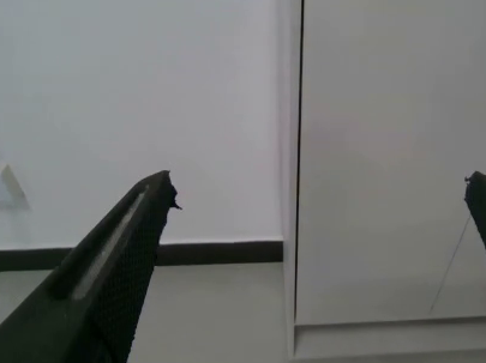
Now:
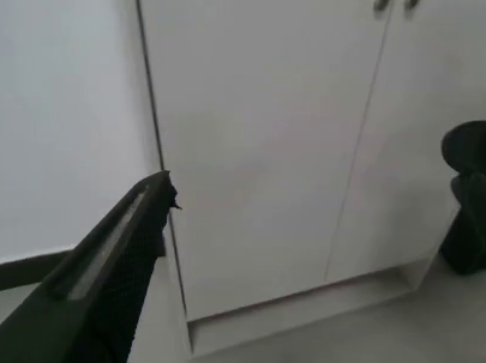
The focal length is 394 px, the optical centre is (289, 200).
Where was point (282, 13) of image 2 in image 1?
[425, 67]
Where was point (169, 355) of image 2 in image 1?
[274, 352]
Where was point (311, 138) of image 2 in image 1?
[436, 176]
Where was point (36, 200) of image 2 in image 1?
[191, 198]
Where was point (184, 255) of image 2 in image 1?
[301, 262]
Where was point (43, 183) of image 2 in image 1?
[199, 185]
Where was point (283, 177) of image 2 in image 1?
[405, 208]
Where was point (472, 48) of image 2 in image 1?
out of view
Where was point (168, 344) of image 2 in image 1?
[274, 342]
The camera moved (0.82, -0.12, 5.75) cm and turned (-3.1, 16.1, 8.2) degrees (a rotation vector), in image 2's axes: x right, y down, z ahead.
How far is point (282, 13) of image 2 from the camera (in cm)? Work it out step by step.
Same point in image 1: (425, 67)
Lens distortion: small
With the camera's turn undone = (425, 67) rotated by (3.1, -16.1, -8.2) degrees = (290, 40)
Disparity in y = 40 - 13 = 27 px
Pixels from centre = 40 - 200 = -160 px
Depth = (focal length × move down - pixels from centre × move ahead) / disparity = (394 × (-0.12) - (-160) × 5.75) / 27 = (-47.28 - (-920)) / 27 = 872.72 / 27 = 32.3 cm
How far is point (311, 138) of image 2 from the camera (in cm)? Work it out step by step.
Same point in image 1: (436, 176)
Lens distortion: small
With the camera's turn undone = (436, 176) rotated by (3.1, -16.1, -8.2) degrees = (314, 145)
Disparity in y = 145 - 138 = 7 px, too small to triangulate
Estimated depth ≈ 42.9 cm
